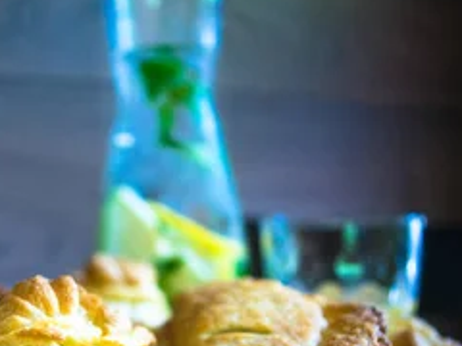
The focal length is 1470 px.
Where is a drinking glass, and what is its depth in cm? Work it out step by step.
Position in the image: (347, 258)
Endpoints: (258, 245), (420, 270)
Apparent size = √((420 − 258)² + (270 − 245)²) = 164 px
Real size ≈ 9.1 cm
Distance from the camera = focal length × real size ÷ apparent size = 1470 × 9.1 ÷ 164 = 81.6 cm
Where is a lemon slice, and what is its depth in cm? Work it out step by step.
Position in the image: (201, 243)
Endpoints: (149, 204), (237, 270)
Apparent size = √((237 − 149)² + (270 − 204)²) = 110 px
Real size ≈ 6.5 cm
Distance from the camera = focal length × real size ÷ apparent size = 1470 × 6.5 ÷ 110 = 86.9 cm
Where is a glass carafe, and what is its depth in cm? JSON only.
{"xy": [168, 129], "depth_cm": 89.2}
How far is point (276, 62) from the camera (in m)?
1.172
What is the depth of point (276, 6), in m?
1.167
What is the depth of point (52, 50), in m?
1.083
